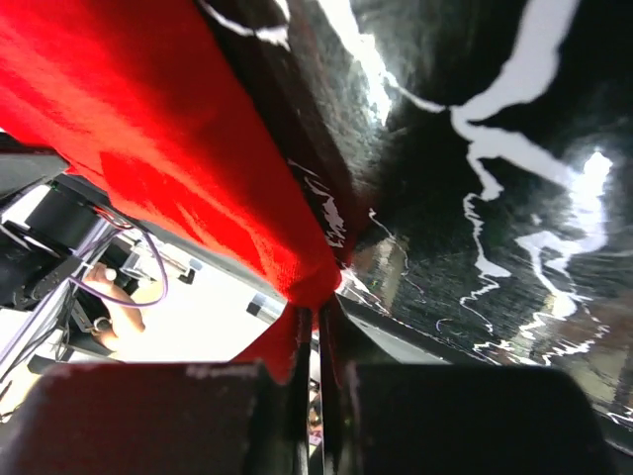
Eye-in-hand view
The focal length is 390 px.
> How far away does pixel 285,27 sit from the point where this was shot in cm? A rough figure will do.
5 cm.
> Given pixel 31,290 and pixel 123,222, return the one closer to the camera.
Pixel 31,290.
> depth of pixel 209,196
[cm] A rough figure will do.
8 cm.
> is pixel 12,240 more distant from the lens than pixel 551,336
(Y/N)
Y.
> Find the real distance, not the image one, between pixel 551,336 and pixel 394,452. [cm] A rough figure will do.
8 cm.
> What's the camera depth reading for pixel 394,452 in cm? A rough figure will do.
4 cm.
